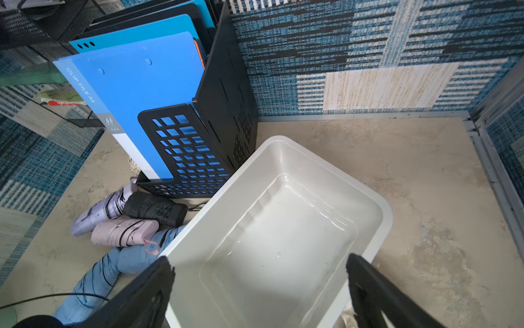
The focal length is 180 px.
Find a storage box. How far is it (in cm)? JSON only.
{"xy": [244, 193], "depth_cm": 34.5}
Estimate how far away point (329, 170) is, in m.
0.28
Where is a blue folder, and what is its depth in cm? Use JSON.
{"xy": [135, 93], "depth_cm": 29.8}
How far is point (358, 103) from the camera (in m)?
0.50
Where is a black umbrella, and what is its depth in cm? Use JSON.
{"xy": [154, 208], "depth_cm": 45.3}
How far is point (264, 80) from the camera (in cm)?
49.2
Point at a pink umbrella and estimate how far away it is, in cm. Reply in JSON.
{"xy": [124, 233], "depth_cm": 40.9}
